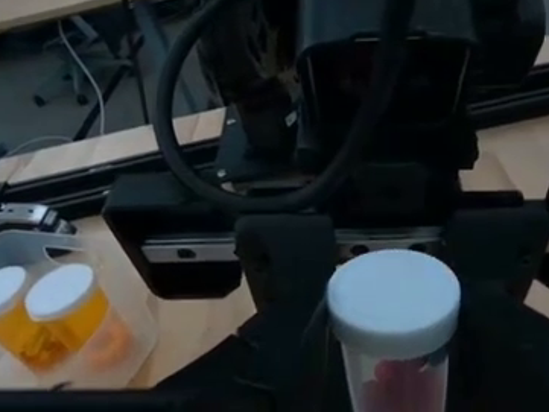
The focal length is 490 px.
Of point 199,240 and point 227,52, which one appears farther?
point 227,52

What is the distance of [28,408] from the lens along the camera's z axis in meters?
0.04

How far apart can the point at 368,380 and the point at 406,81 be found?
0.273ft

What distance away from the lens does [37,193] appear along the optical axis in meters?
0.58

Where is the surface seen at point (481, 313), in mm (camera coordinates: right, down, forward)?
(37, 19, 82)

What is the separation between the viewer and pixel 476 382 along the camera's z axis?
8.5 centimetres

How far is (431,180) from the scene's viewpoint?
0.487 ft

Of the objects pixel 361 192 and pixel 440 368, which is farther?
pixel 361 192

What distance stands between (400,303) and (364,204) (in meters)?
0.07

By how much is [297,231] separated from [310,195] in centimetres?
1.2

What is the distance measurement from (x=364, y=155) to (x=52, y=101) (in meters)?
3.50

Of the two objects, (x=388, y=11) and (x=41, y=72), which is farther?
(x=41, y=72)

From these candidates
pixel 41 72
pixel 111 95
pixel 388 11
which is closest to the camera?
pixel 388 11

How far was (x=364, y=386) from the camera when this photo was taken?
94 millimetres

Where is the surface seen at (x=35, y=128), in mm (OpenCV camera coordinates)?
(-1323, -435, 3020)

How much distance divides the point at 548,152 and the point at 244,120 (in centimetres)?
28.7

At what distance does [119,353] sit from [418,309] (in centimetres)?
32.3

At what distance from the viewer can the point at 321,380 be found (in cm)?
9.6

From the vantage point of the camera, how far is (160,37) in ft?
7.31

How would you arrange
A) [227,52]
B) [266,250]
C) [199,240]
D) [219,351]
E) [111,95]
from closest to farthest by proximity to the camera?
[219,351], [266,250], [199,240], [227,52], [111,95]

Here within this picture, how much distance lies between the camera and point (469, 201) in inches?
5.66

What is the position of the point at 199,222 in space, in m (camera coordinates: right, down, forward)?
(-0.023, 0.005, 0.161)

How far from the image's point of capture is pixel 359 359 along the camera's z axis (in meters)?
0.09
